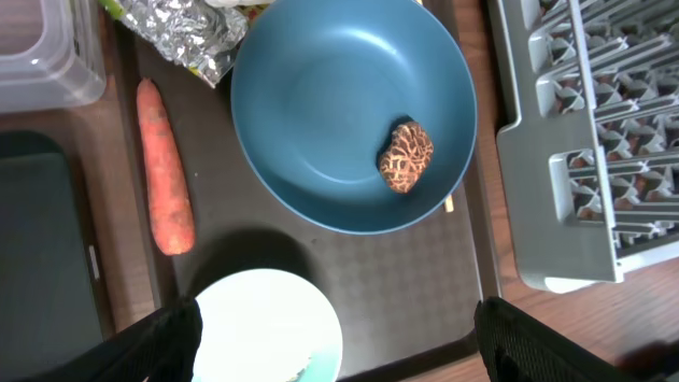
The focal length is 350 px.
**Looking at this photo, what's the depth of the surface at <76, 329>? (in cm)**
About 25.1 centimeters

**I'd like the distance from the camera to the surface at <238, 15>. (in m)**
About 0.271 meters

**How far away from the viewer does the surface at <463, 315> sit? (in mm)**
About 340 millimeters

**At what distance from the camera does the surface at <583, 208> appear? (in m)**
About 0.296 meters

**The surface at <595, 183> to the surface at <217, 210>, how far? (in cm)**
About 31.1 centimeters

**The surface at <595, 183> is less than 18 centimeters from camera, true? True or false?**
False

